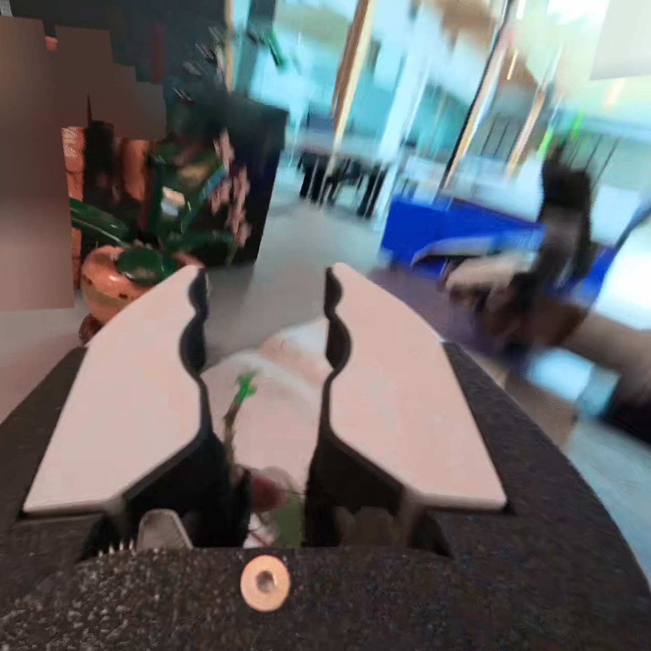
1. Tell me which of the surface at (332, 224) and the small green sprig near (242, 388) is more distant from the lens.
That would be the surface at (332, 224).
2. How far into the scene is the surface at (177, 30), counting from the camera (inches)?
About 16.9 in from the camera.
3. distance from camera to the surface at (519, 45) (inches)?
Close to 189.5 in.
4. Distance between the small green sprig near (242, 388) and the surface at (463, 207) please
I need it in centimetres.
approx 47.5 cm
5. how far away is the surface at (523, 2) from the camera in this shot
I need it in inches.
It's 183.0 in away.
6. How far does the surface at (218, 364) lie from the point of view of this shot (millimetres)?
309 mm from the camera.
